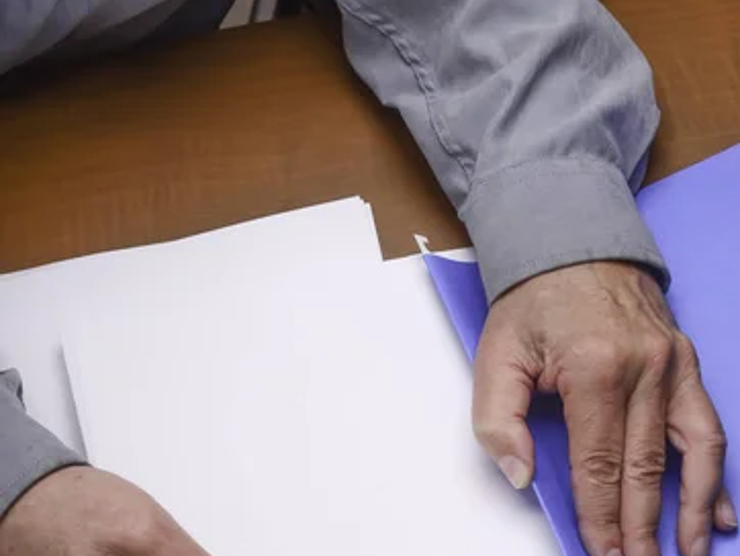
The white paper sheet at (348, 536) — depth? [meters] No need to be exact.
It's 1.06 m away.
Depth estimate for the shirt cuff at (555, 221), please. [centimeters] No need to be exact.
The camera is 114 cm from the shirt cuff at (555, 221).
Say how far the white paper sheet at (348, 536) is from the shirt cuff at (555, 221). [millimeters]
It's about 229 mm.
